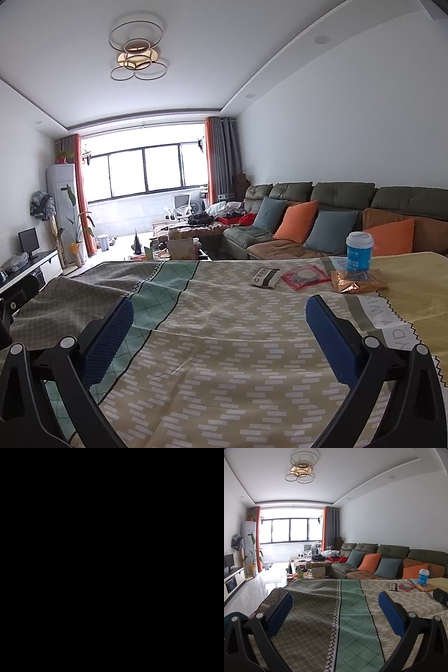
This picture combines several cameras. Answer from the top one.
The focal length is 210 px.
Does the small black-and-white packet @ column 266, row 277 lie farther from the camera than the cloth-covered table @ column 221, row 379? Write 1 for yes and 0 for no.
1
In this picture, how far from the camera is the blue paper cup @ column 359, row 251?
About 34.1cm.
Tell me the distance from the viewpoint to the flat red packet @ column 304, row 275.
About 36.8cm.
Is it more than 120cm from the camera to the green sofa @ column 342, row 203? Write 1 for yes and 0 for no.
1
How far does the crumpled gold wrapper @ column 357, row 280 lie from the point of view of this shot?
About 30.2cm.
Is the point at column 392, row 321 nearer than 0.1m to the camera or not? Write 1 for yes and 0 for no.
0
